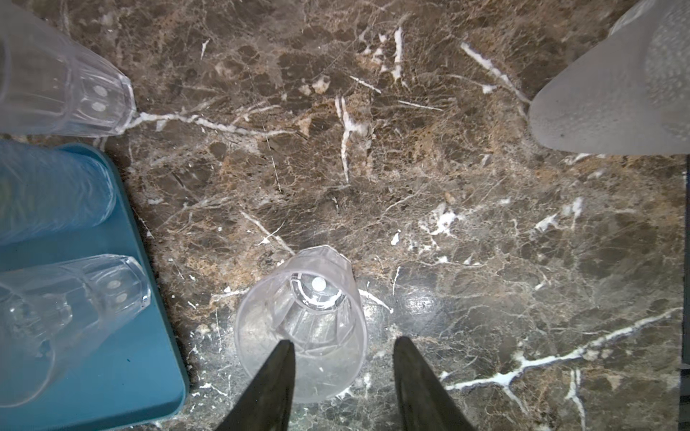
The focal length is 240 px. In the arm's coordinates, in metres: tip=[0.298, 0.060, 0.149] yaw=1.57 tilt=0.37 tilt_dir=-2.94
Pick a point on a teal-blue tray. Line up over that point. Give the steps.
Teal-blue tray: pixel (128, 387)
Going straight down, the gripper lands at: (353, 253)
Offset right in the image: about -0.243 m
Offset up in the image: about -0.138 m
Image right, in the arm's axes = (cos(yaw), sin(yaw)) = (cos(1.57), sin(1.57)) = (0.001, 1.000)
Image up, in the arm's axes = (-sin(yaw), cos(yaw)) = (-1.000, 0.001)
Move = offset right * image right + offset up * image up = -0.243 * (0.001, 1.000) + (-0.138) * (-1.000, 0.001) = (0.138, -0.243) m
Target = tip + move = (0.298, 0.060) + (0.138, -0.243) = (0.436, -0.183) m
Distance to move = sqrt(0.138^2 + (-0.243)^2) = 0.279 m
Already lined up (within 0.02 m)? 0.279 >= 0.02, so no
